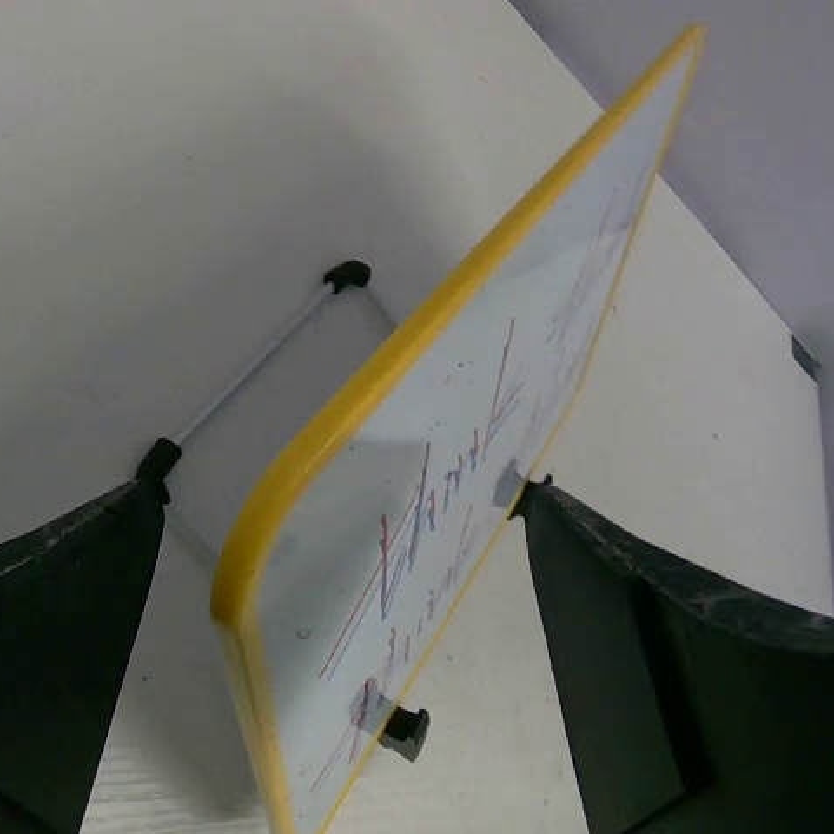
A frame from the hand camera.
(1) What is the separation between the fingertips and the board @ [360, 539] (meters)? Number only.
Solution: 0.011
